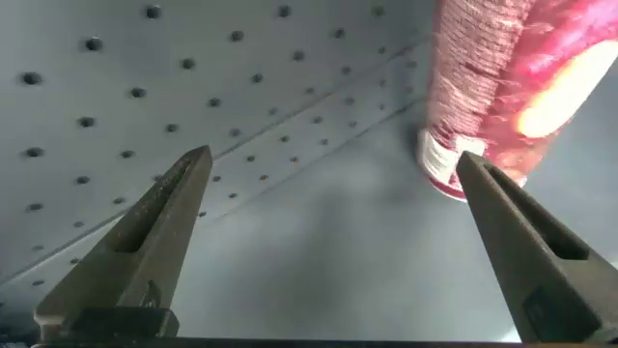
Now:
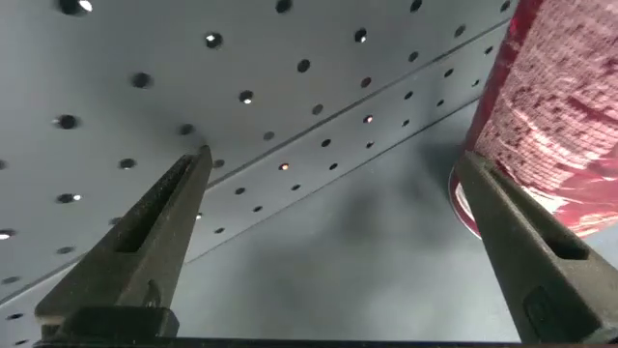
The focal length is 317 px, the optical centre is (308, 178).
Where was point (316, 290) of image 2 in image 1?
[313, 240]
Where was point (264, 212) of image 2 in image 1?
[268, 182]
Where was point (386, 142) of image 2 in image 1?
[367, 124]
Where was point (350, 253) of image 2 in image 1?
[339, 211]
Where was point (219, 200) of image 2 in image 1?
[234, 167]
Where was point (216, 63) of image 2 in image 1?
[237, 52]
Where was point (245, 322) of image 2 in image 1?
[256, 268]
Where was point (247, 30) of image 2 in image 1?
[259, 28]
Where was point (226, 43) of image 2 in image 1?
[244, 37]
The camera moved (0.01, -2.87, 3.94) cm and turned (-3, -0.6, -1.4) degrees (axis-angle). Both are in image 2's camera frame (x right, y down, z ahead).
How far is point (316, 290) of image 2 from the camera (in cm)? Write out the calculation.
In image 1: (313, 240)
Lens distortion: small
Corrected for the turn = (313, 240) rotated by (3, 0.6, 1.4) degrees = (315, 223)
Parallax in y = 223 − 290 = -67 px
Pixels from centre = 223 − 178 = 45 px
Depth = (focal length × move down − pixels from centre × move ahead) ÷ parallax = (317 × (-2.87) − 45 × 3.94) ÷ (-67) = (-909.79 − 177.3) ÷ (-67) = -1087.09 ÷ (-67) = 16.2 cm
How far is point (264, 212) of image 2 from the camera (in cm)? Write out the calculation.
In image 1: (268, 182)
Lens distortion: small
Corrected for the turn = (268, 182) rotated by (3, 0.6, 1.4) degrees = (271, 164)
Parallax in y = 164 − 212 = -48 px
Pixels from centre = 164 − 178 = -14 px
Depth = (focal length × move down − pixels from centre × move ahead) ÷ parallax = (317 × (-2.87) − (-14) × 3.94) ÷ (-48) = (-909.79 − (-55.16)) ÷ (-48) = -854.63 ÷ (-48) = 17.8 cm
